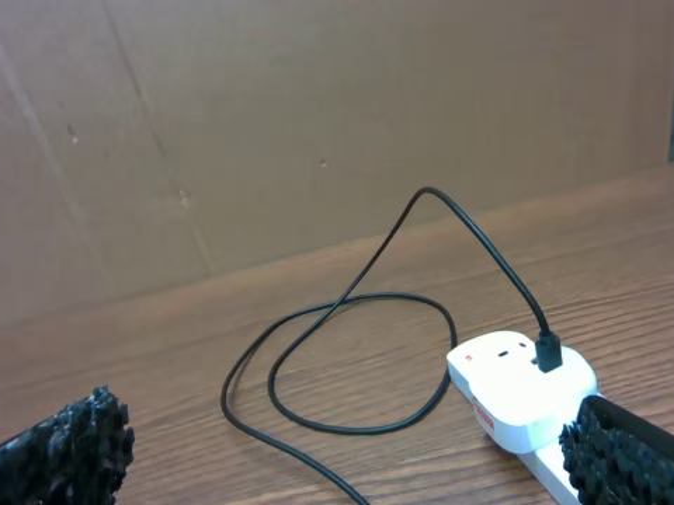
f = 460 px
**Question:** Depth of the spot at pixel (552, 371) from the viewer?
**Answer:** 10.2 inches

**Question:** How much distance lies between the spot at pixel (552, 371) and the spot at pixel (110, 87), point to point?
**Answer:** 22.1 inches

**Question:** I'm wondering how far the spot at pixel (187, 456) is from the spot at pixel (202, 115).
**Answer:** 15.6 inches

**Question:** The spot at pixel (504, 46) closer than the spot at pixel (187, 456)? Reply YES or NO.
**Answer:** NO

**Question:** Checking: how far is the spot at pixel (504, 46) from the spot at pixel (587, 229)?
**Answer:** 9.7 inches

